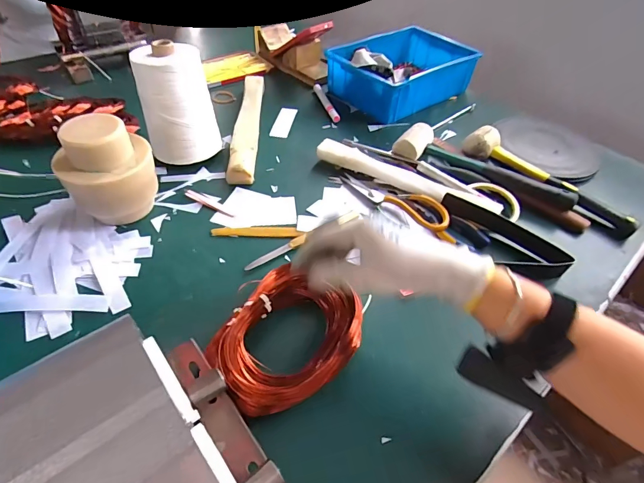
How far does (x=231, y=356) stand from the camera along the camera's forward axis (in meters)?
0.354

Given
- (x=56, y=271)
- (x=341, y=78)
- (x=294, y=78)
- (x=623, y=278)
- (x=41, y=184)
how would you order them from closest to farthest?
(x=56, y=271)
(x=623, y=278)
(x=41, y=184)
(x=341, y=78)
(x=294, y=78)

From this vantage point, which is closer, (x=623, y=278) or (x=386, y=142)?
(x=623, y=278)

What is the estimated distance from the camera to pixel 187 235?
0.513m

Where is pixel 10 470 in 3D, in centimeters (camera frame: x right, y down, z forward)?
(-12.9, 9.5, 15.6)

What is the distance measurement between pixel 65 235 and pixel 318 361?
0.375 meters

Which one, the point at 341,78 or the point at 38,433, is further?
the point at 341,78

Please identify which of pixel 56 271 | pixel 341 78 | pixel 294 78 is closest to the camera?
pixel 56 271

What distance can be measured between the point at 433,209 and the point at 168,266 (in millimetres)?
376

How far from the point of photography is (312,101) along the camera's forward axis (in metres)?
0.810

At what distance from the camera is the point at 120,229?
0.515 meters

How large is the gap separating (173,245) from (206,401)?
0.236 m

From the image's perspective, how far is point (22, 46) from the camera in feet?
3.446

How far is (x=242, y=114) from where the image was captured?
2.291ft

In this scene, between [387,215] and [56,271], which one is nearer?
[56,271]

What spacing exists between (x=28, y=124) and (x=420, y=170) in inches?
26.72

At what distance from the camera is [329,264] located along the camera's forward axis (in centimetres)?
34.2

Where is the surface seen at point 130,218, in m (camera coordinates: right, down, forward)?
(-0.263, -0.031, 0.516)

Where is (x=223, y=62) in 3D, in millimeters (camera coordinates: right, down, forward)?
(-244, -441, 928)

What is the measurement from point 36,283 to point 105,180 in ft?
0.466

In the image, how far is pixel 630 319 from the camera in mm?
862

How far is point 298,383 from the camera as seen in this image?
36.3 centimetres

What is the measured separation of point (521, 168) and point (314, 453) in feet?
1.867
